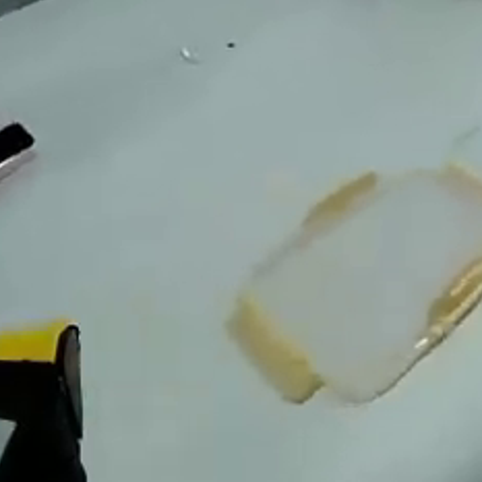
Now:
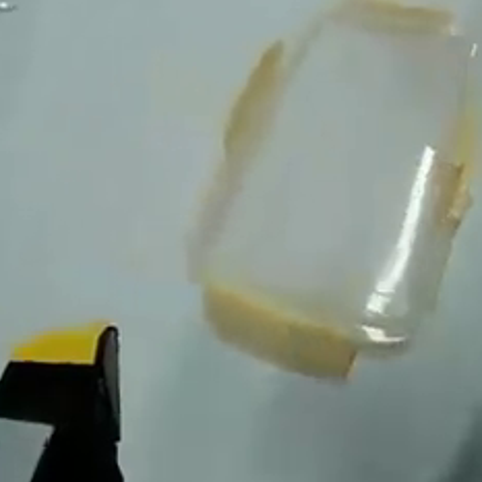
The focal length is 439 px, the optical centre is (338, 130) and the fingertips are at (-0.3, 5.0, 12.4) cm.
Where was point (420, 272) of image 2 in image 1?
[395, 359]
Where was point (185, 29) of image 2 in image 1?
[317, 138]
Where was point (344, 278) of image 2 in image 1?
[338, 339]
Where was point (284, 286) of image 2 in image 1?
[293, 325]
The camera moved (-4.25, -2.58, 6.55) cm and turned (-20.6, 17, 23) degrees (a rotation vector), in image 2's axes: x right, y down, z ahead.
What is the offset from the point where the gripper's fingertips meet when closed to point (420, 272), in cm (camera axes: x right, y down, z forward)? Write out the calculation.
Match in image 1: (395, 359)
Lens distortion: too large to triangulate
Estimated depth ≈ 17.5 cm
Right of the camera ≈ 3.5 cm
Down from the camera ≈ 5.9 cm
Offset = (right, down, depth) - fingertips = (3.5, 5.9, 17.5) - (-0.3, 5.0, 12.4) = (3.8, 0.9, 5.1) cm
If I closed now, would that point be between the fingertips? no
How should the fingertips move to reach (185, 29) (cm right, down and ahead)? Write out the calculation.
Match in image 1: (317, 138)
Lens distortion: too large to triangulate
Estimated depth ≈ 26.4 cm
Right of the camera ≈ -9.8 cm
Down from the camera ≈ -6.5 cm
Offset = (right, down, depth) - fingertips = (-9.8, -6.5, 26.4) - (-0.3, 5.0, 12.4) = (-9.5, -11.5, 14.0) cm
If I closed now, would that point be between the fingertips? no
